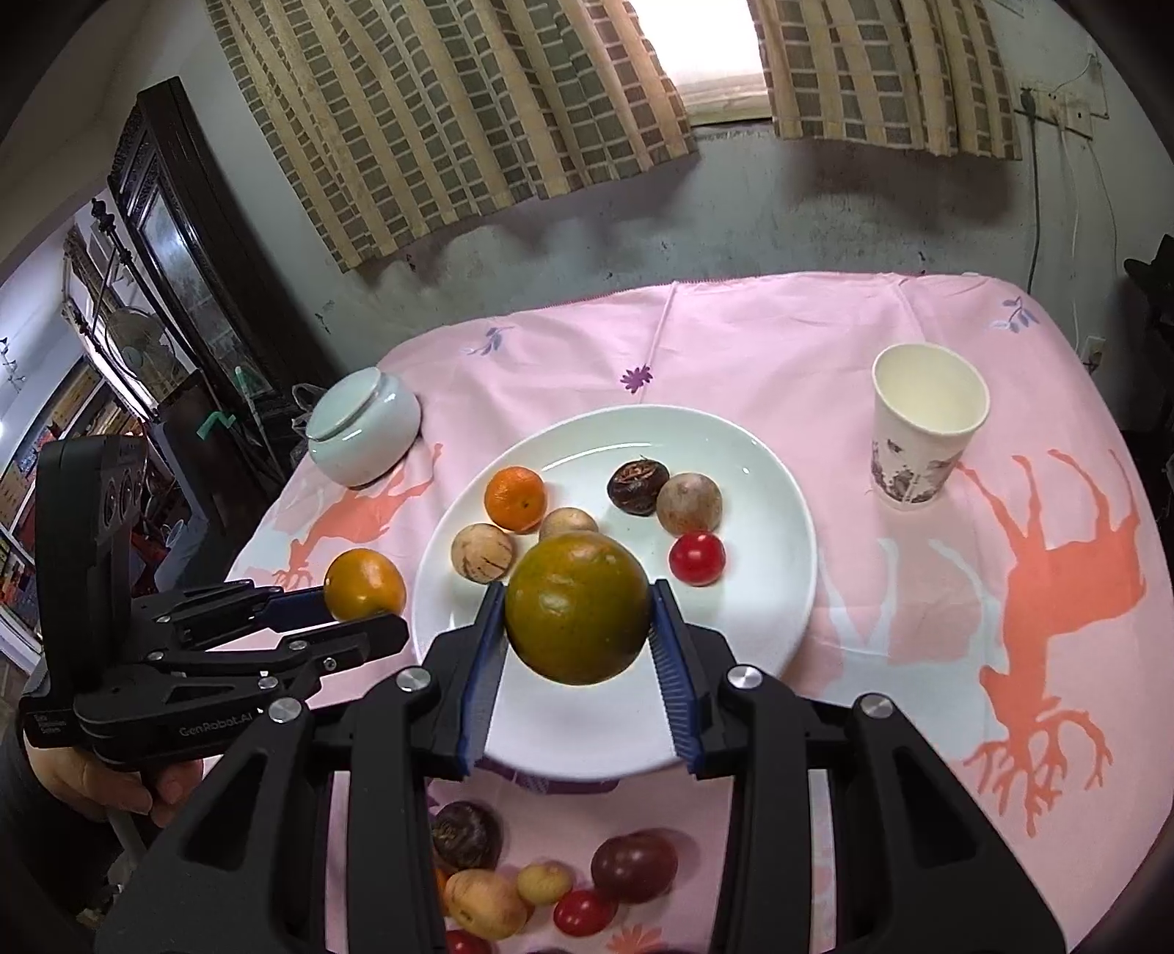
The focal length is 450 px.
### The white jar or the small red tomato seen at x=698, y=555: which is wider in real life?
the white jar

### If the camera stays put, does the white jar need to go right or left to end up horizontally centred?
right

### From the viewpoint of the camera, is the white jar to the right or left of the paper cup?
left

### To get to the white jar, which way along the depth axis does the small red tomato seen at x=698, y=555 move, closer to the camera or farther from it?
farther

